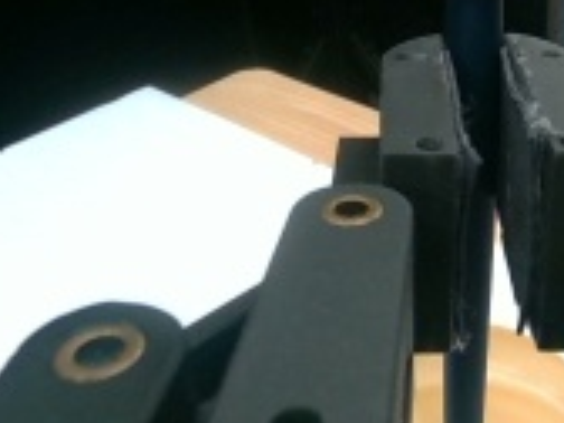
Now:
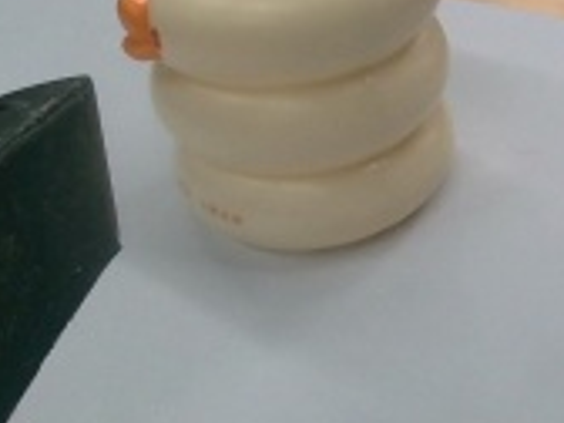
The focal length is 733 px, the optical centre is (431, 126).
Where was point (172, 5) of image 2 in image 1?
out of view
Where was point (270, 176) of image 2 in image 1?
out of view
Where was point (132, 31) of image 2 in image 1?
out of view
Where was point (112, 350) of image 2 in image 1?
out of view
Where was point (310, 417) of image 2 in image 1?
out of view
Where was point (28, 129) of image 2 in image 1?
on the gripper
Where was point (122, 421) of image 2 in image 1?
out of view
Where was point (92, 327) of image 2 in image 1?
out of view
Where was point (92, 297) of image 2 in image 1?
out of view
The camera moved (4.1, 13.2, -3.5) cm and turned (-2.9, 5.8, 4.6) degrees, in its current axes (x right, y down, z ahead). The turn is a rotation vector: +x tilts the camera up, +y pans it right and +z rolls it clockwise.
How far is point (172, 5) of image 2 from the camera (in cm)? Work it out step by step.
In image 1: out of view, so can't triangulate
Estimated depth ≈ 20.3 cm
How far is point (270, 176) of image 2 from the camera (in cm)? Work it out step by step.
In image 1: out of view, so can't triangulate
Estimated depth ≈ 23.1 cm
